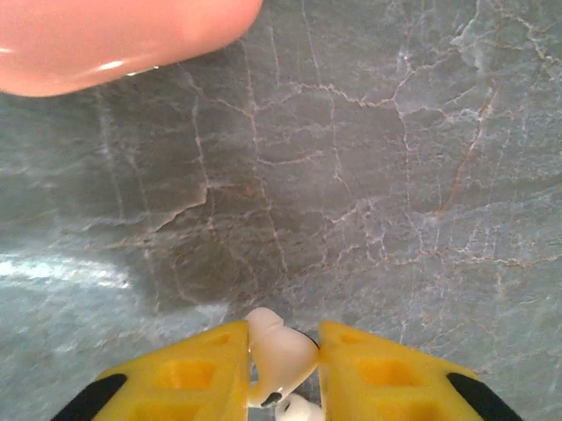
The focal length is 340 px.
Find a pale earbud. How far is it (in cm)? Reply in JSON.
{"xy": [284, 353], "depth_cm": 8.8}
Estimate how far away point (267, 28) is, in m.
0.082
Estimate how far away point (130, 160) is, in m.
0.084
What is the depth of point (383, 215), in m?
0.109
